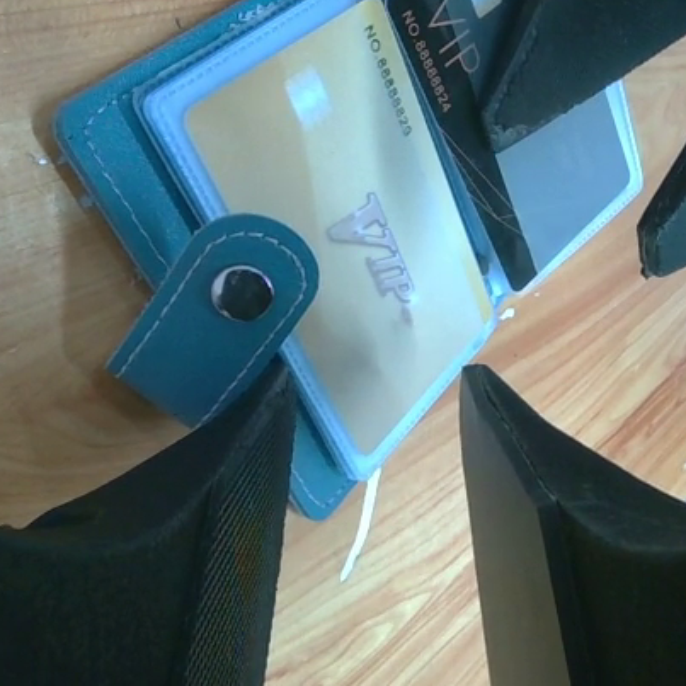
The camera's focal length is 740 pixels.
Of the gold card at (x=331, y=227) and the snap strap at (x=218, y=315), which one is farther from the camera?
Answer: Probably the gold card.
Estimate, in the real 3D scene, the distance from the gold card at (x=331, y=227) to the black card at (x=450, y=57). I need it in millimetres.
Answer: I'd say 51 millimetres.
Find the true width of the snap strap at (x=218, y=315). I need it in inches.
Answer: I'd estimate 0.9 inches.
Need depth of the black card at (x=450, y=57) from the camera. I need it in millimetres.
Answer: 167 millimetres.
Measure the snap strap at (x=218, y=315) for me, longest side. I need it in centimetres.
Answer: Roughly 3.9 centimetres at its longest.
